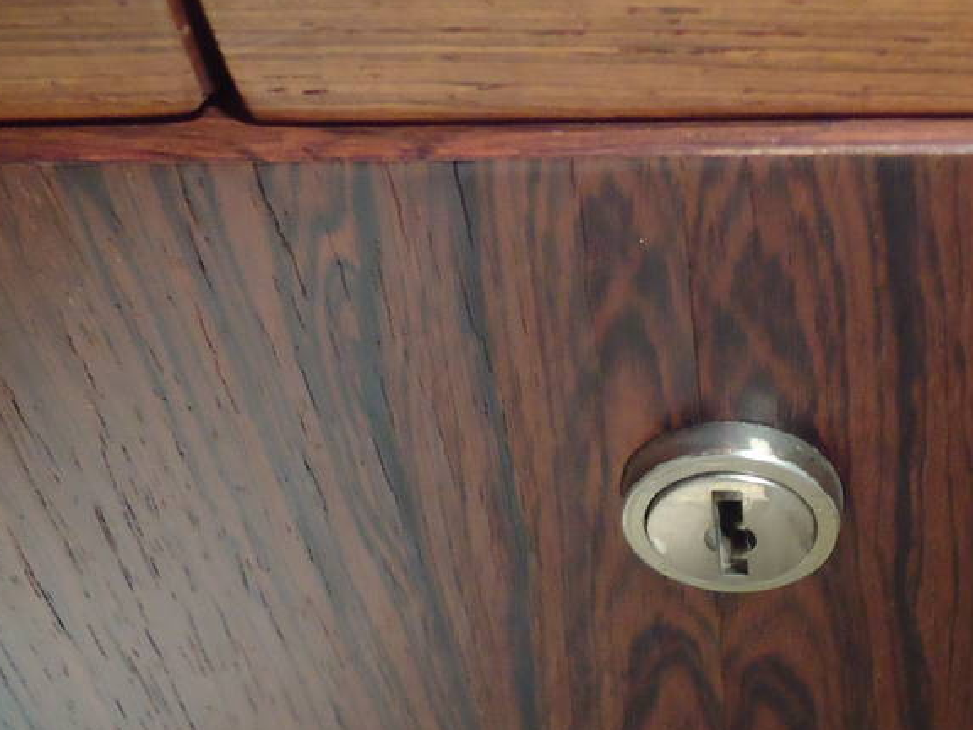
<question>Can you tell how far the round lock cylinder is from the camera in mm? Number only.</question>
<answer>184</answer>
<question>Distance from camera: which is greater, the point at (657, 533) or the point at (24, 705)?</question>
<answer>point at (24, 705)</answer>
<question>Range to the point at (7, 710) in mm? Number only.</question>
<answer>216</answer>
